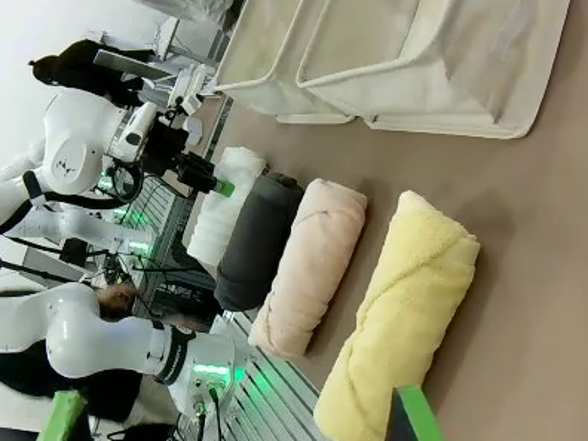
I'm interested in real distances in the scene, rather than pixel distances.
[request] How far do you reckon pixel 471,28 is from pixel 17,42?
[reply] 180.3 inches.
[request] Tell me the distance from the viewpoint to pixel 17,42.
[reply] 157.7 inches.
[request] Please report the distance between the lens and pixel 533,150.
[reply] 17.6 inches.
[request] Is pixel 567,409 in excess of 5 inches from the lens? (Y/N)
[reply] Y.
